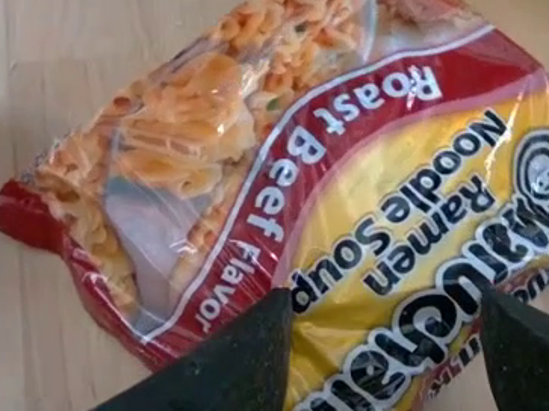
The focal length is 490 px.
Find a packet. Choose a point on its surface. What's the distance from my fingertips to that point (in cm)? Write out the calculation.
Where the fingertips would meet: at (385, 320), depth ≈ 10.9 cm
Packet: at (354, 159), depth ≈ 10.3 cm
Ahead = object depth - fingertip depth = 10.3 - 10.9 = -0.6 cm
Right of the fingertips ≈ -0.7 cm
Down from the fingertips ≈ -3.5 cm
Total distance = √(ahead² + right² + down²) = √((-0.6)² + (-0.7)² + (-3.5)²) = 3.6 cm
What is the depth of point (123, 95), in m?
0.115
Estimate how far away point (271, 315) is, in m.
0.090
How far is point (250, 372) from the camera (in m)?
0.074
